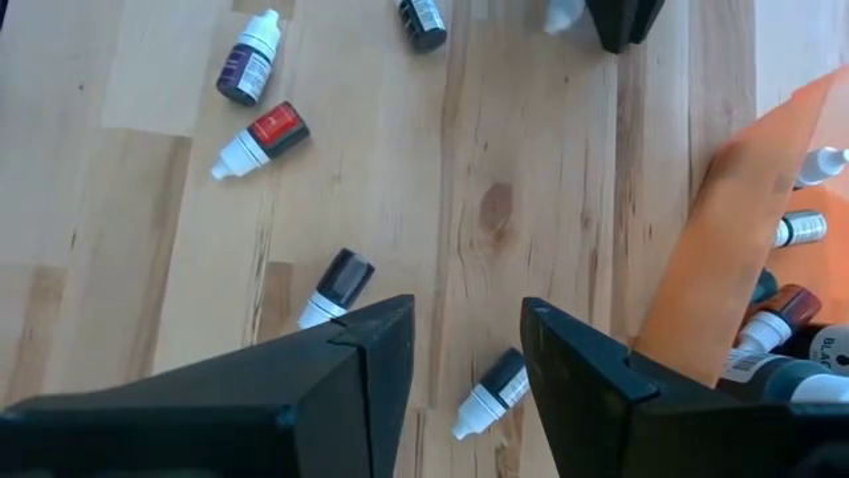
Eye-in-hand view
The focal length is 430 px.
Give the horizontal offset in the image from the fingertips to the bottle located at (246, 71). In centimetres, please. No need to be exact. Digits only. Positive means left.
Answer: 10
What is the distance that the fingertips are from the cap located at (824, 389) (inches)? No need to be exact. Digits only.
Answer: 5
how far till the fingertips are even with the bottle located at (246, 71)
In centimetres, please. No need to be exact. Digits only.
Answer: 12
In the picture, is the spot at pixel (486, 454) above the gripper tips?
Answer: no
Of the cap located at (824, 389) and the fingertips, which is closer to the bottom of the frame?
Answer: the cap located at (824, 389)
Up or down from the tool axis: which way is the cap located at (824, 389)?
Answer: down
